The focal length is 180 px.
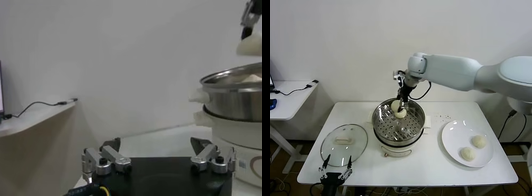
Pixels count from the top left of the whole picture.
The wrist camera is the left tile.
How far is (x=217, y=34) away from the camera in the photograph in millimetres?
658

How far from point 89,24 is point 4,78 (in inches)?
18.56

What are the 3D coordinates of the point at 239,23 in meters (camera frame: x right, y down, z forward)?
(0.419, -0.287, 0.637)

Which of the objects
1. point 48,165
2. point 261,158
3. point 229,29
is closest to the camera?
point 261,158

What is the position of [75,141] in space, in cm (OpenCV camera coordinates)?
(-26.0, 20.5, 85.0)

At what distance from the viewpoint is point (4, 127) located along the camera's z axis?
20.77 inches

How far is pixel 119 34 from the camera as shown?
2.375 ft

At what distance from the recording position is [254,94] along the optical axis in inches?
10.71

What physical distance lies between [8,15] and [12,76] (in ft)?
0.849

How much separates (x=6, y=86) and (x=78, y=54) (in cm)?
38.2

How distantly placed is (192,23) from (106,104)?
48.8cm

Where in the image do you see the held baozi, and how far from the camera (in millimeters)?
(253, 46), 377 millimeters

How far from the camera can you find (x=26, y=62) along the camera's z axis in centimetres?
81.4

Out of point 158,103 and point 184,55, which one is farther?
point 158,103

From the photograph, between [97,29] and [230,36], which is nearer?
[230,36]

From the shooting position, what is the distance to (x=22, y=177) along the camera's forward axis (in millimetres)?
939

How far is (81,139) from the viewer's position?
0.843 meters

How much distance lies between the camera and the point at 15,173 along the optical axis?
94.2 cm
